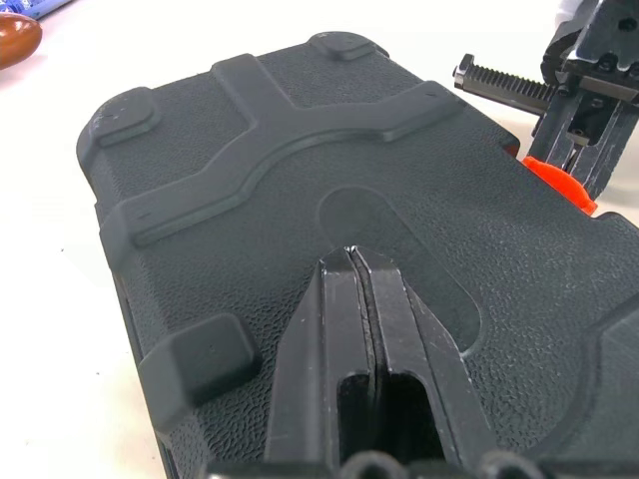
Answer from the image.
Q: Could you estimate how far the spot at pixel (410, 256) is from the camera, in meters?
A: Around 0.111 meters
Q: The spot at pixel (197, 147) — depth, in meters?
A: Around 0.143 meters
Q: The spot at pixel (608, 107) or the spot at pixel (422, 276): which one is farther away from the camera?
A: The spot at pixel (608, 107)
